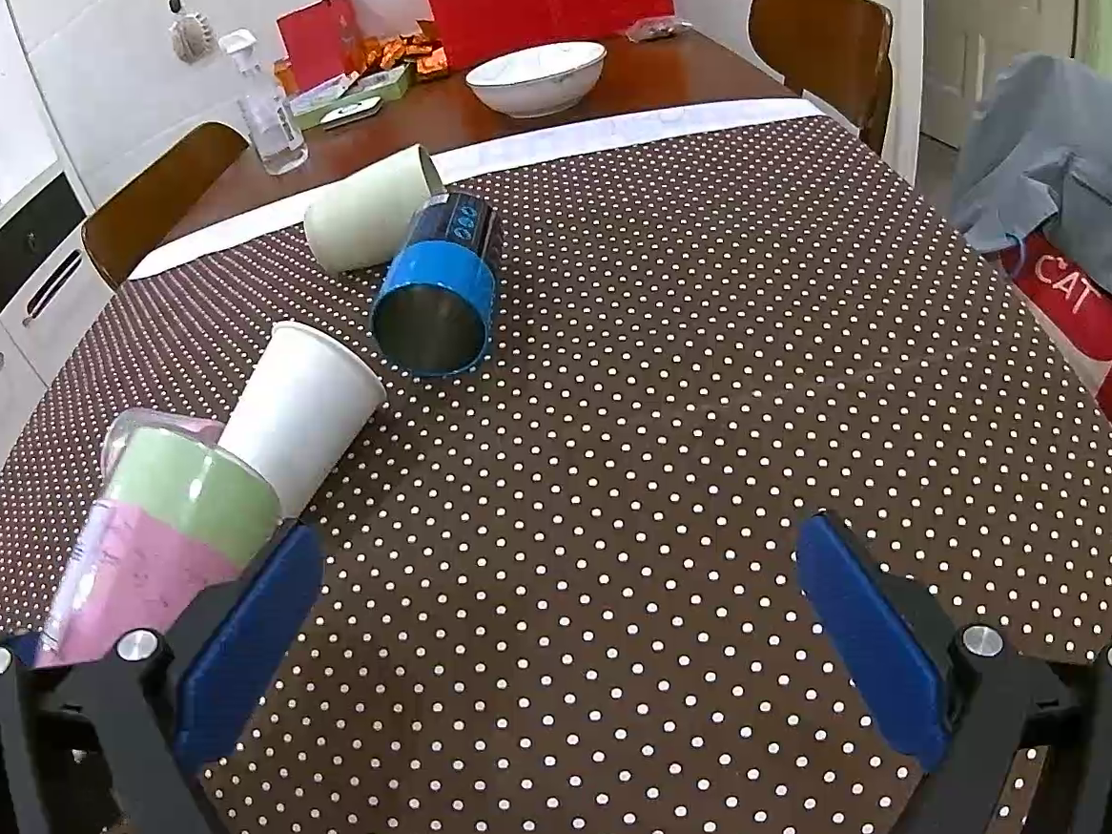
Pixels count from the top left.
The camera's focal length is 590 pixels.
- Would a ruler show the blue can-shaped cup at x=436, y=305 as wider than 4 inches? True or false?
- False.
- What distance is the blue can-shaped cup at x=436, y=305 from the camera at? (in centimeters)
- 30.6 centimeters.
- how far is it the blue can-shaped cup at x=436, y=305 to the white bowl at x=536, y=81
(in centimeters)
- 39.2 centimeters.
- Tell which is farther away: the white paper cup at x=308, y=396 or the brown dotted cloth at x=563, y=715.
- The white paper cup.
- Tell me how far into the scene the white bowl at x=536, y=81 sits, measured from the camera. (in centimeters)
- 58.9 centimeters.
